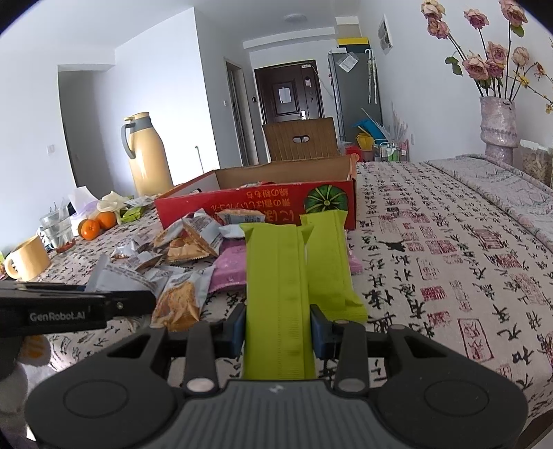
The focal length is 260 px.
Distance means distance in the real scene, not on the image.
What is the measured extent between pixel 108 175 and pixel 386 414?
421.5 centimetres

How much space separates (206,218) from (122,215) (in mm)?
452

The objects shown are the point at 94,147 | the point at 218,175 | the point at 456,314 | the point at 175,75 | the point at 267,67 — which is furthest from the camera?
the point at 267,67

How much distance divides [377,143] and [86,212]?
2600 millimetres

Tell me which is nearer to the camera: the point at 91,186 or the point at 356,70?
the point at 356,70

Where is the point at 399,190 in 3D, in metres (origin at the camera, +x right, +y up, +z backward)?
(0.247, 0.121, -0.473)

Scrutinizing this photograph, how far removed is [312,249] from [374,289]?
0.068 meters

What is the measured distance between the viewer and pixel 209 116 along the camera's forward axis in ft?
8.533

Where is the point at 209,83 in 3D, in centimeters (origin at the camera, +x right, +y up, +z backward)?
(-82.0, 199.3, -253.8)

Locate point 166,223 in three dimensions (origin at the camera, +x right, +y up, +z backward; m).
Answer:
(-0.194, 0.045, -0.416)

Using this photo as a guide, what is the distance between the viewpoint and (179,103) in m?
2.552

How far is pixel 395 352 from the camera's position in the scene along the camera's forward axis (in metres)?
0.072

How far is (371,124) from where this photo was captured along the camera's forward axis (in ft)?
7.906

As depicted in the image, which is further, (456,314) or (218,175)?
(218,175)

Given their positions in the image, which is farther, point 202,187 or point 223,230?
point 202,187

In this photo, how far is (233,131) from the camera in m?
3.291

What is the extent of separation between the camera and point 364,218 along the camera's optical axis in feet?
1.203

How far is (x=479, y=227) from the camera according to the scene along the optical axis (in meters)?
0.283

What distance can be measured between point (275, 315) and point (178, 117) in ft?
10.568

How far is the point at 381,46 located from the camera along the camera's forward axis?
178.4 cm

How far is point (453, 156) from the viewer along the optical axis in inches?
41.63

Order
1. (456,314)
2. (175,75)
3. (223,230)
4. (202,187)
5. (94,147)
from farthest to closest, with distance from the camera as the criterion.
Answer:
(94,147)
(175,75)
(202,187)
(223,230)
(456,314)

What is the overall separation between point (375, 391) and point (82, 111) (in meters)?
4.597
